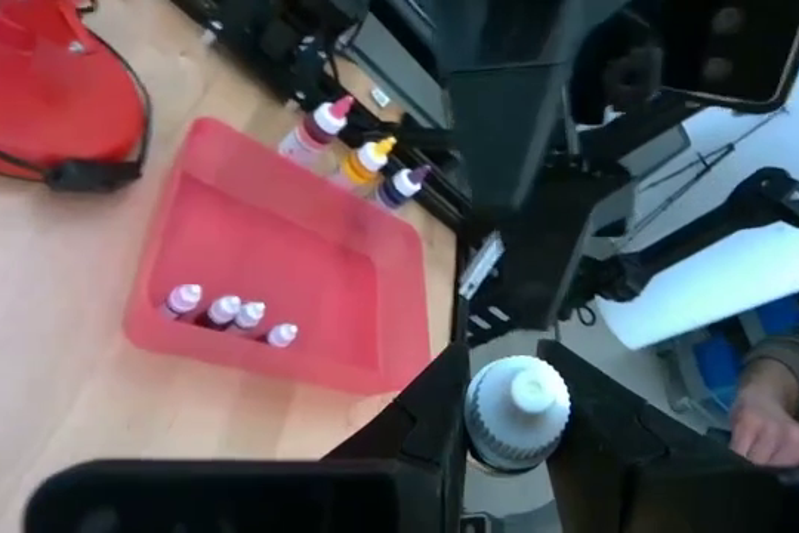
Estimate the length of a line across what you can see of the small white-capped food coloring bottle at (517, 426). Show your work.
Real size ≈ 1.9 cm
Edges: (517, 356), (517, 471)
Apparent size = 471 - 356 = 115 px
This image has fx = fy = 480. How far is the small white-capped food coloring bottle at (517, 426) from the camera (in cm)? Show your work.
Depth = focal length × real size / apparent size = 480 × 1.9 / 115 = 7.9 cm
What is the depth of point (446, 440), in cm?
6.2
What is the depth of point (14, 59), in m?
0.325
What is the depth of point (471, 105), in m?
0.120
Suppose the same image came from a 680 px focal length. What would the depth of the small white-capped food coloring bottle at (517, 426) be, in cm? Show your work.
Depth = focal length × real size / apparent size = 680 × 1.9 / 115 = 11.2 cm
